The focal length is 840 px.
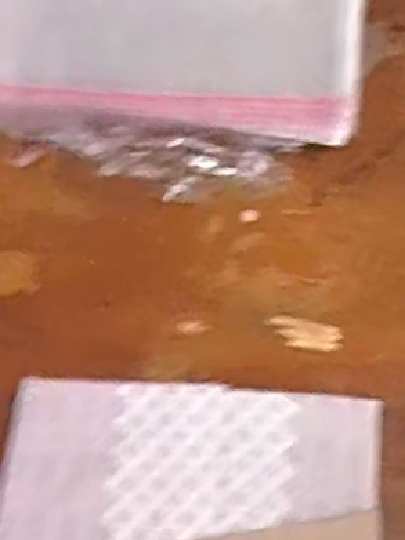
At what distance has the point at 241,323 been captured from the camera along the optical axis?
2.164 ft

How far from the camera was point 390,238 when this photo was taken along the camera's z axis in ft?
2.221

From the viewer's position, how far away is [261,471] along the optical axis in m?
0.584

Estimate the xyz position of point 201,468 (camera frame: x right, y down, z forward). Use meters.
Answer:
(-0.001, 0.139, 0.583)

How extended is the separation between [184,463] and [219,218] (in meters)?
0.207

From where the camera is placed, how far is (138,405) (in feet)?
1.984

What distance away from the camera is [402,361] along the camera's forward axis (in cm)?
63.5

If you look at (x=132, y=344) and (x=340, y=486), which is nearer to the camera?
(x=340, y=486)

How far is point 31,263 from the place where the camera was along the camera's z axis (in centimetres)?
69.2

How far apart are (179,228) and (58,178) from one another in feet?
0.361

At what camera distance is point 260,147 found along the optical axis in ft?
2.278

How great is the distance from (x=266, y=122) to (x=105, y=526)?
34.2 cm

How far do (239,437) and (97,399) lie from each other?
106 mm

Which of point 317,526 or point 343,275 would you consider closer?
point 317,526

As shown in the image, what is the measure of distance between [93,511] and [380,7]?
48.5 cm

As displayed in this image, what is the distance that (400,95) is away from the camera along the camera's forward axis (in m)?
0.700

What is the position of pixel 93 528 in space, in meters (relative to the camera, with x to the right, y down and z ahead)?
(-0.074, 0.176, 0.576)

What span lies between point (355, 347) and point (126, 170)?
0.772 feet

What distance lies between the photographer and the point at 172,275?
0.675 meters

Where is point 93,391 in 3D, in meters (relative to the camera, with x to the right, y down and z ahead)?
(-0.079, 0.088, 0.610)

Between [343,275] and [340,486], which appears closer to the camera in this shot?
[340,486]
